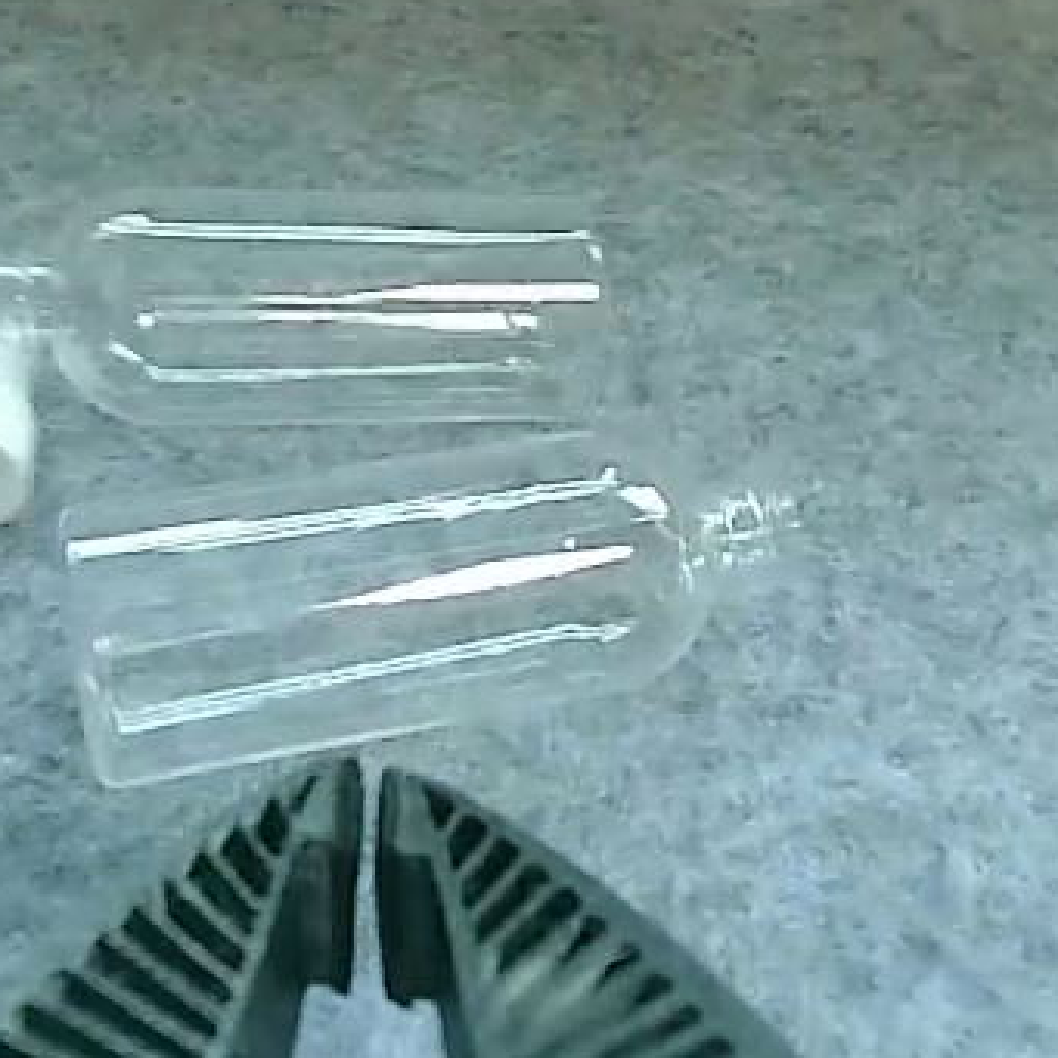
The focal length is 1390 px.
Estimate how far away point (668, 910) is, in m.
0.201
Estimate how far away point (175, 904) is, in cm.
10.8
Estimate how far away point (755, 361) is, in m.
0.281
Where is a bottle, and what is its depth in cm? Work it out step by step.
Pixel: (414, 591)
Endpoints: (75, 649), (775, 546)
Size in pixels = sqrt((775 - 75)^2 + (649 - 546)^2) = 708 px
True size ≈ 12.1 cm
Distance from the camera = focal length * true size / size in pixels = 1390 * 12.1 / 708 = 23.8 cm
